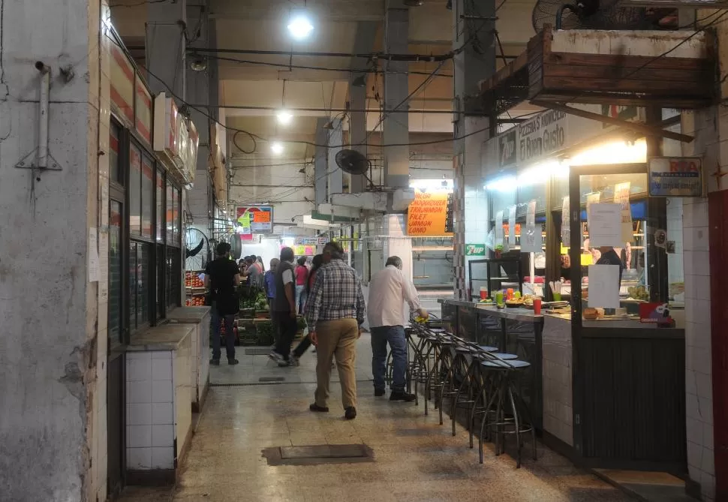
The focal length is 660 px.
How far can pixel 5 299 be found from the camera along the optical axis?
12.7 feet

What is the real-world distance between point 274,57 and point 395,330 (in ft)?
41.5

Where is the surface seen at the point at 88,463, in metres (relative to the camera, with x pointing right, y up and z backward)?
(-1.63, -1.26, -3.89)

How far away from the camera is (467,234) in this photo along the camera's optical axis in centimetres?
1112

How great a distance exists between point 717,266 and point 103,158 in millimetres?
4243

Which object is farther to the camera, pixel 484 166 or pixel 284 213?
pixel 284 213

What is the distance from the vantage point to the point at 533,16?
6270 mm

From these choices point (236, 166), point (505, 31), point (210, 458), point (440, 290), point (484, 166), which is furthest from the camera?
point (236, 166)

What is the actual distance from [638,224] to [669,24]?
199 centimetres

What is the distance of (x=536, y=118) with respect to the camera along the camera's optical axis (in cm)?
895

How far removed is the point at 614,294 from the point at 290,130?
78.5 ft

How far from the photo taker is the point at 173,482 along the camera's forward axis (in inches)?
198

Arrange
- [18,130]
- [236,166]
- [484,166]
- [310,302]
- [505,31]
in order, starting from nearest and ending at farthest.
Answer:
[18,130], [310,302], [484,166], [505,31], [236,166]

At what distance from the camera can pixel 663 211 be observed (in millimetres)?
6195

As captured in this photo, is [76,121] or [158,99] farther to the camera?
[158,99]

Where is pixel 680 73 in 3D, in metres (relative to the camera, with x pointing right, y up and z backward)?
(2.34, 1.31, -4.85)

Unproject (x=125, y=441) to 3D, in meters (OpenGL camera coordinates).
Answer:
(-1.77, -1.42, -4.88)

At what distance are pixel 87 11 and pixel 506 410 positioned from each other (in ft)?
17.9

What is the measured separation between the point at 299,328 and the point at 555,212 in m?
6.15

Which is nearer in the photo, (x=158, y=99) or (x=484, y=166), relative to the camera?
(x=158, y=99)

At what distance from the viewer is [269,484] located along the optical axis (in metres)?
5.15

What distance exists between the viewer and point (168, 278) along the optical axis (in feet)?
27.3

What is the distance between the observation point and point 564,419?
5879 millimetres
